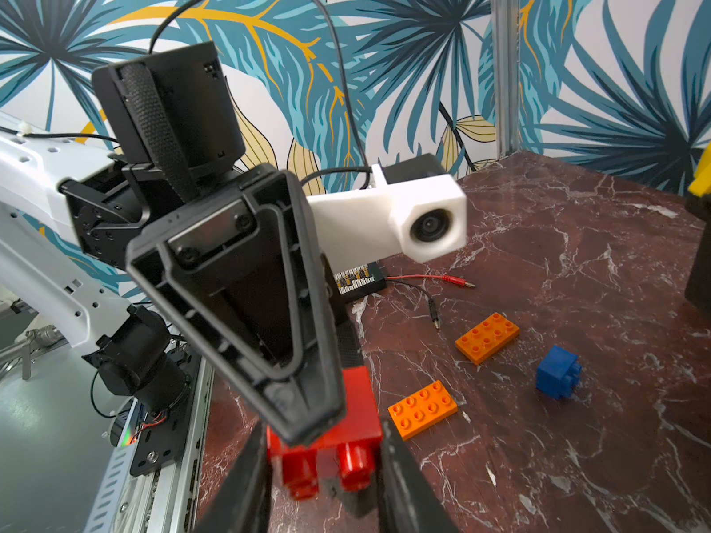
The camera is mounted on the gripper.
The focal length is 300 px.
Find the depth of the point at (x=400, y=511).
68 mm
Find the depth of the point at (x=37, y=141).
198 mm
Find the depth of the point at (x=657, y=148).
481 mm
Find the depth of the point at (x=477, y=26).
602 mm
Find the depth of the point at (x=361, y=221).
153 mm
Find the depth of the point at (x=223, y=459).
346 mm
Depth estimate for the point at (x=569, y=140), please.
599 mm
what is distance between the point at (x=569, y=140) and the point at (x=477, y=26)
268 mm
